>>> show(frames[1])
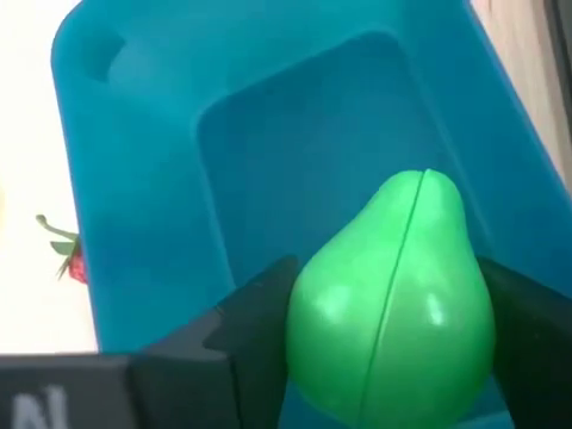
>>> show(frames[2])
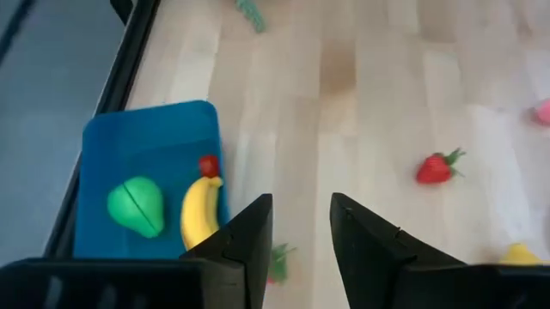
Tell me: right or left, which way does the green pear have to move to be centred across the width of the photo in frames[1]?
left
